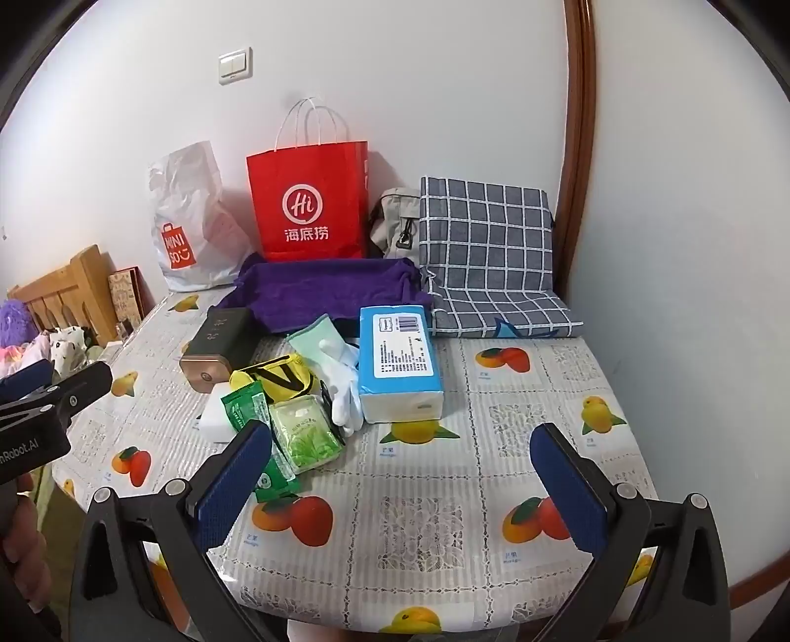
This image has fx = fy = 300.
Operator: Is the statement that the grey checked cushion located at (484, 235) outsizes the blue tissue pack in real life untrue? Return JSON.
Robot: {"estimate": "no"}
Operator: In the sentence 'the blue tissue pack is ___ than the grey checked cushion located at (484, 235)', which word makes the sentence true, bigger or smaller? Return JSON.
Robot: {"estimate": "smaller"}
